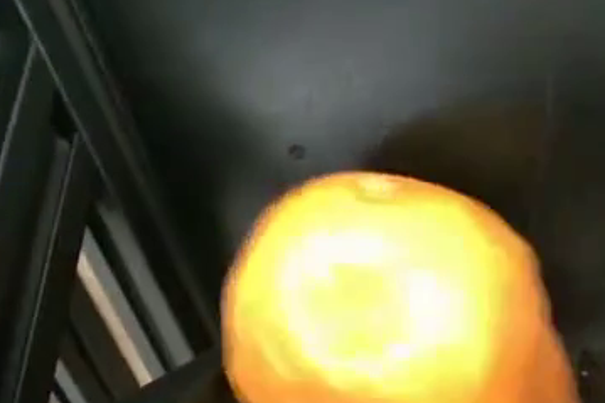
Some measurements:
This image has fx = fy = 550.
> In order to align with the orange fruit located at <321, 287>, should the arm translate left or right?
From what I can see, left.
